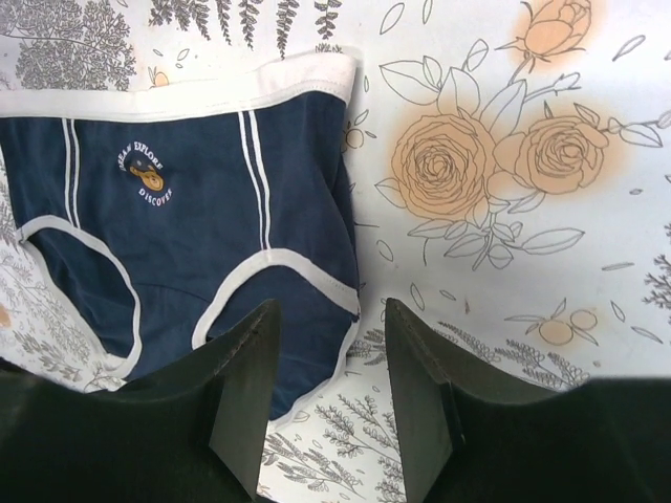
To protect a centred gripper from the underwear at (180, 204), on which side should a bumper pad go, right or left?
left
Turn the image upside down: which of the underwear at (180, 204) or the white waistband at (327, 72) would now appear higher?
the underwear
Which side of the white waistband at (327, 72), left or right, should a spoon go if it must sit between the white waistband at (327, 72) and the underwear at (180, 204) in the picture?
left
